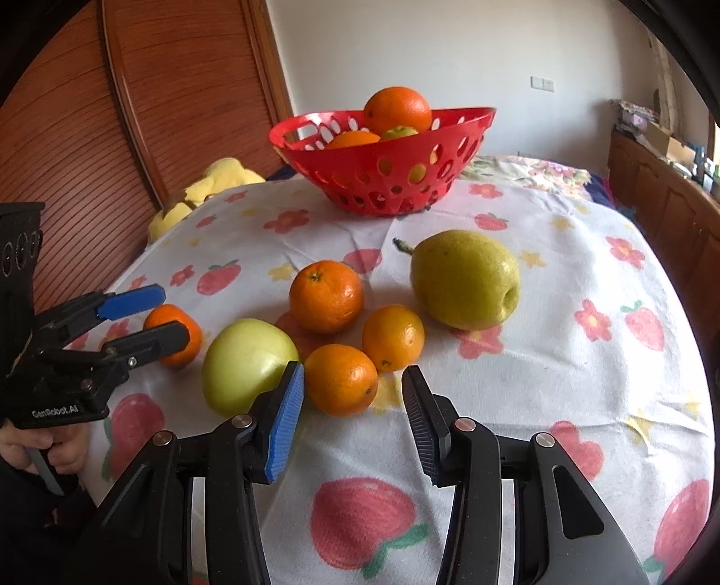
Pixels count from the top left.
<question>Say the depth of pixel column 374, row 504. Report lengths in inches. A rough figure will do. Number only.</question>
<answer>4</answer>
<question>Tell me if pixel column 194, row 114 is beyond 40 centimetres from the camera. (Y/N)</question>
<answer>Y</answer>
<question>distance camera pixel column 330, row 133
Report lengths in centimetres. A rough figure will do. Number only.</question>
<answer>33</answer>
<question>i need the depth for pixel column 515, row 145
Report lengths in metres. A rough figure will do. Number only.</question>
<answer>1.52</answer>
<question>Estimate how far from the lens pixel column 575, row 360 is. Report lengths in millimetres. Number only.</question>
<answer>123</answer>
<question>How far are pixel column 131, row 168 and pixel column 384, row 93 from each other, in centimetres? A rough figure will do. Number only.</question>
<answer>82</answer>
